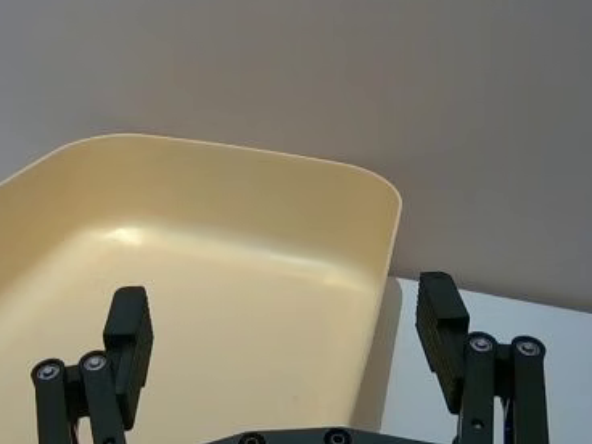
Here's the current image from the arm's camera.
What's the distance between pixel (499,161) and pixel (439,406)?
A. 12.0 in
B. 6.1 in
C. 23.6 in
B
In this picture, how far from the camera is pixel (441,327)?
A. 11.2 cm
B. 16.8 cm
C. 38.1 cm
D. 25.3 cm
B
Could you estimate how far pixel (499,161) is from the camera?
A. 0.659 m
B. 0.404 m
B
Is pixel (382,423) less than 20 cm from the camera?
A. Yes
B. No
B
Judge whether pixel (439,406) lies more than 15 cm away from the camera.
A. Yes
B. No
A
